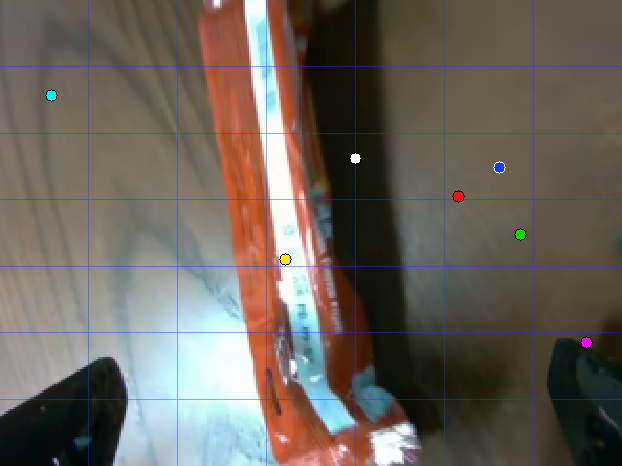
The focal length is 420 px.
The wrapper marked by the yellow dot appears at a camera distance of 5 in.
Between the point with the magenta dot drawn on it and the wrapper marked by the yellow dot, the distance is 4 in.
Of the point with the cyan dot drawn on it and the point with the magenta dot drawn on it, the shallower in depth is the point with the magenta dot drawn on it.
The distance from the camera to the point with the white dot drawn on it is 6 in.
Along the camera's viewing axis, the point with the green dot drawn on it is 5 in out.
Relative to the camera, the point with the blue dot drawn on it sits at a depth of 5 in.
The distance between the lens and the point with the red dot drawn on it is 5 in.
